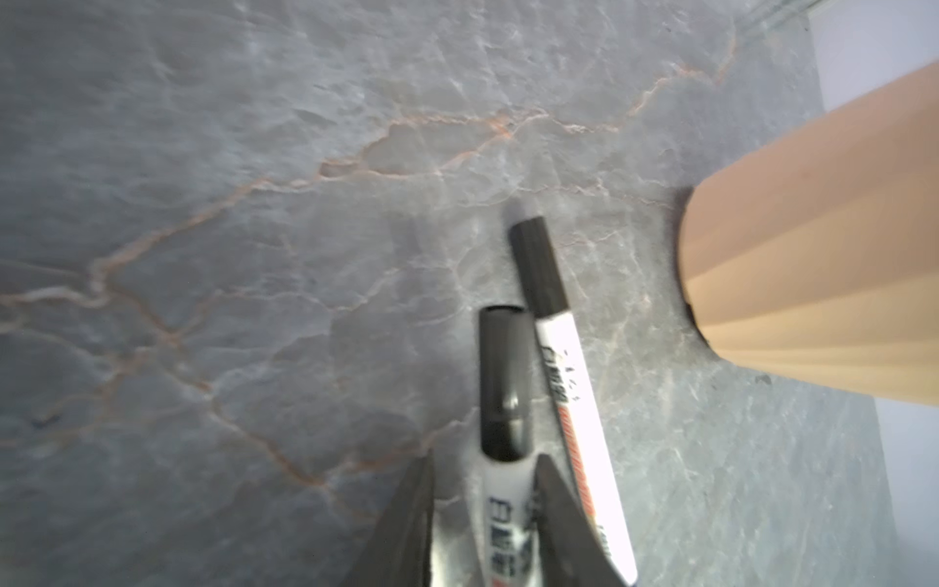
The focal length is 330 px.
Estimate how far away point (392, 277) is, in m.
0.10
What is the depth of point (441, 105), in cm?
11.7
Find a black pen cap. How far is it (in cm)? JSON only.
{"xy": [533, 251], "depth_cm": 11.9}
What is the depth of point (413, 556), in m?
0.08
